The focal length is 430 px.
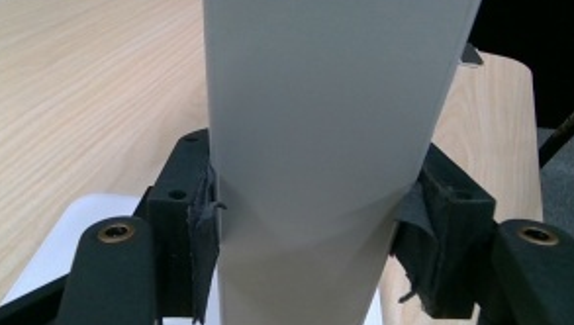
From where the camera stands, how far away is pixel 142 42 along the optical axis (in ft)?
1.388

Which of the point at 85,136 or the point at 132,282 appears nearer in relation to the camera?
the point at 132,282

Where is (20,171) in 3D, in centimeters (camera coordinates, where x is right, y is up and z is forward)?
(-17.6, -0.6, 27.2)

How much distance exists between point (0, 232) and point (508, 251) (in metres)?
0.259

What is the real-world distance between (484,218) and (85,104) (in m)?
0.327

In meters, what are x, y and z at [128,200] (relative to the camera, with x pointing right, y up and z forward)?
(-0.097, -0.023, 0.256)

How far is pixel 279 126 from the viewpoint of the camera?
0.256ft

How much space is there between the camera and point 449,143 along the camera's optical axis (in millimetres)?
322

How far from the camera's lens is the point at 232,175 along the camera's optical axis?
0.283 feet

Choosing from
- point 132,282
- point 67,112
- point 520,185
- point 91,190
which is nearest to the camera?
point 132,282

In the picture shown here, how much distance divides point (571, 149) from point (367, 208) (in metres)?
1.553

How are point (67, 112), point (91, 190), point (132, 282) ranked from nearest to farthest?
point (132, 282)
point (91, 190)
point (67, 112)

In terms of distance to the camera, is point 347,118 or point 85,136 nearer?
point 347,118

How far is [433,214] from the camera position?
82mm

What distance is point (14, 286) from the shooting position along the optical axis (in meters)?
0.206

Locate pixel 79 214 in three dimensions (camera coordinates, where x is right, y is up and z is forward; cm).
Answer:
(-12.3, -3.1, 24.7)

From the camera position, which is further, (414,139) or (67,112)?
(67,112)

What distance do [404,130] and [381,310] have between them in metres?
0.160

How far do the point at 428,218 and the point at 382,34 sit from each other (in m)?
0.038

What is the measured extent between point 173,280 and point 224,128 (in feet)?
0.097

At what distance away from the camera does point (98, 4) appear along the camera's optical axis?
492 mm

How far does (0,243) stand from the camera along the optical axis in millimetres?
228

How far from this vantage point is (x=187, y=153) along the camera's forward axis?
0.302 ft
